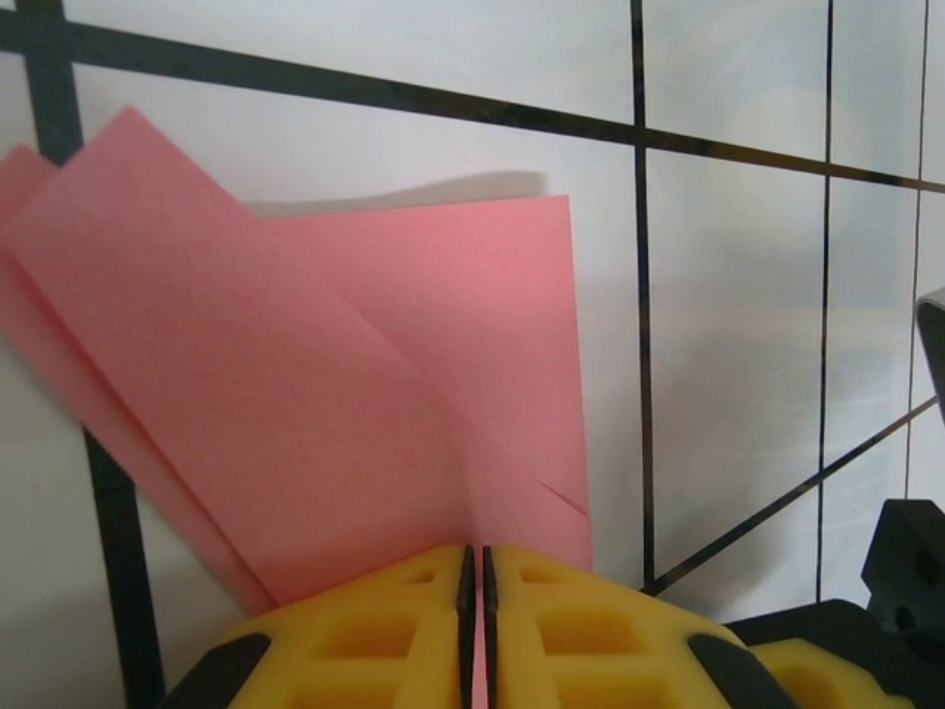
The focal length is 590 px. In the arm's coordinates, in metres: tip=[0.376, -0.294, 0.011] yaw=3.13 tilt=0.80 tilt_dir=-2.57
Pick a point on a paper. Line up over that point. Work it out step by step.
Paper: pixel (325, 401)
Spot straight below the gripper: (463, 563)
Offset right in the picture ≈ -0.025 m
Offset up in the picture ≈ 0.030 m
Picture right, in the arm's axes = (cos(yaw), sin(yaw)) = (cos(3.13), sin(3.13)) = (-1.000, 0.012)
Picture up, in the arm's axes = (-sin(yaw), cos(yaw)) = (-0.012, -1.000)
Move = offset right × picture right + offset up × picture up = -0.025 × (-1.000, 0.012) + 0.030 × (-0.012, -1.000) = (0.025, -0.030) m
New position = tip + move = (0.376, -0.294) + (0.025, -0.030) = (0.401, -0.324) m
Length of the move = √(0.025² + (-0.030)²) = 0.039 m
Lined up already (within 0.02 m)? 0.039 ≥ 0.02, so no
